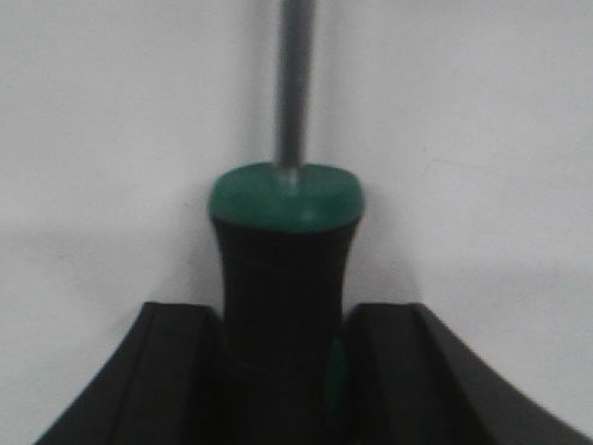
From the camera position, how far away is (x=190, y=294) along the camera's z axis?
11.5 cm

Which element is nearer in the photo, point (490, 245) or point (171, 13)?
point (171, 13)

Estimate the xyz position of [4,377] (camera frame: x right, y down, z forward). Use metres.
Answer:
(-0.059, 0.031, 0.121)

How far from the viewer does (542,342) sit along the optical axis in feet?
0.411

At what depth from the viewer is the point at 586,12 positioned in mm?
99

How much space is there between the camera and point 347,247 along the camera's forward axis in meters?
0.098

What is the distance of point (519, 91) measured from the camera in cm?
10.4

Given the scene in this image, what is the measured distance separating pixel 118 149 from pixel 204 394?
4.5 cm

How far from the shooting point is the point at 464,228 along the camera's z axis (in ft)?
0.374

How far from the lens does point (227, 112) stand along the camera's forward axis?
0.102m

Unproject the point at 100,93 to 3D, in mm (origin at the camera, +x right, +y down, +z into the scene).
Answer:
(-34, -22, 100)

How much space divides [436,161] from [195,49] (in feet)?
0.156

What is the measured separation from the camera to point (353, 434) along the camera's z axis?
10.3 centimetres

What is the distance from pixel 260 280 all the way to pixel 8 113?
5.3cm

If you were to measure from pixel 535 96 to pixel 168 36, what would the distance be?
65 millimetres

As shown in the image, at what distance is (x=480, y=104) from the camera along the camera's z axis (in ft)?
0.344

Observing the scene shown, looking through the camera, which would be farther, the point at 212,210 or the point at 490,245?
the point at 490,245

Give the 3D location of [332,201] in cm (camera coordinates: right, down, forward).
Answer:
(0.6, -0.3, 9.2)

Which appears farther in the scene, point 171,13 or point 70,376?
point 70,376

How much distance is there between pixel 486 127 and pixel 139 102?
6.2cm

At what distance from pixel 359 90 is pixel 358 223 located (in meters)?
0.024
